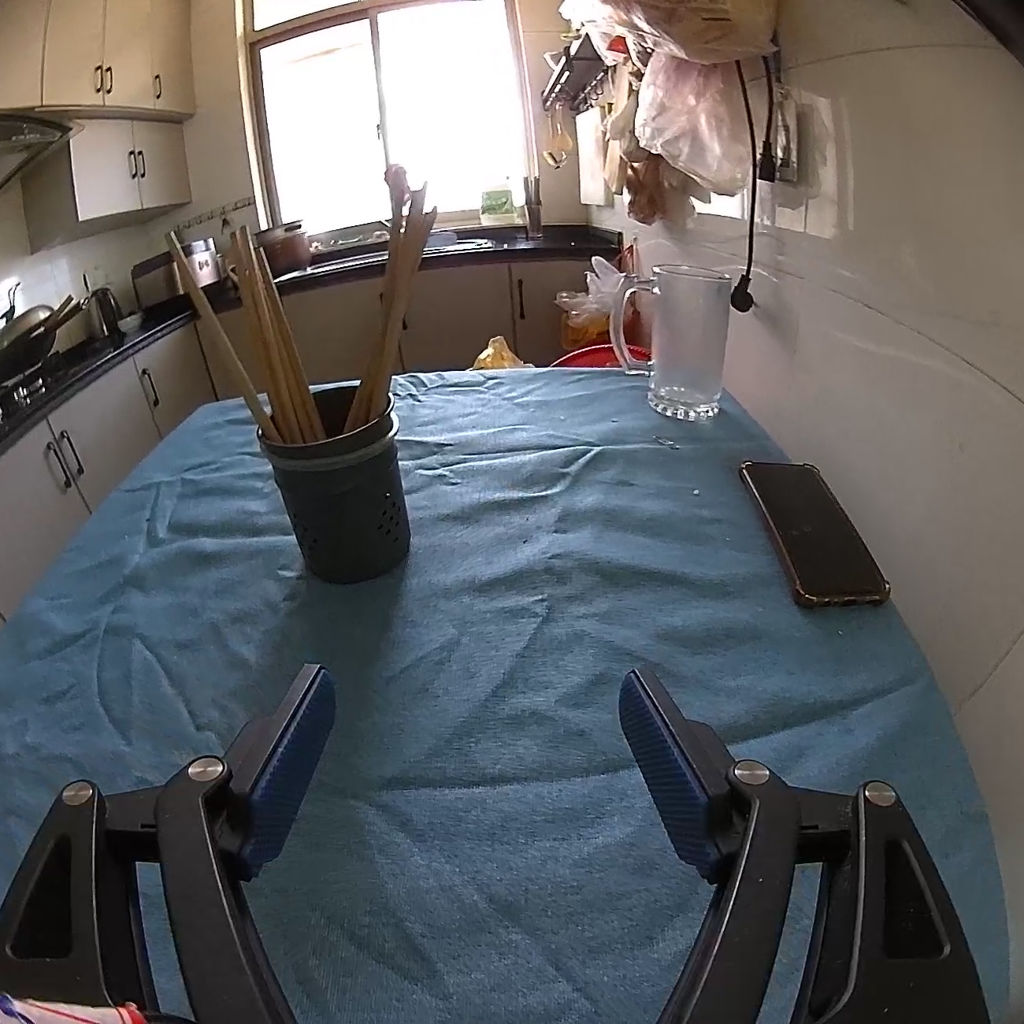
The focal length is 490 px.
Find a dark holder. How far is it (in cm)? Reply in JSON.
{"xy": [342, 492], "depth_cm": 25.6}
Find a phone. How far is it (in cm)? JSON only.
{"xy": [828, 563], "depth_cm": 26.1}
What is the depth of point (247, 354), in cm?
144.8
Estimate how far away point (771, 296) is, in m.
0.51
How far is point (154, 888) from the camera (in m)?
0.14
